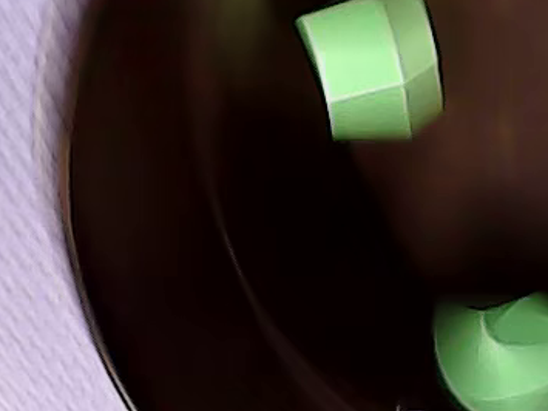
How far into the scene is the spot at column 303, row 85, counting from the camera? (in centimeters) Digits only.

19.1

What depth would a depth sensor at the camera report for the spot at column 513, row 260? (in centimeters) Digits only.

18.9

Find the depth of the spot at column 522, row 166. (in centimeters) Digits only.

18.3

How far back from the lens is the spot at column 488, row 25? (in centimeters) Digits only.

17.8

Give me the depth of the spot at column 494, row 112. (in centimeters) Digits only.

18.2

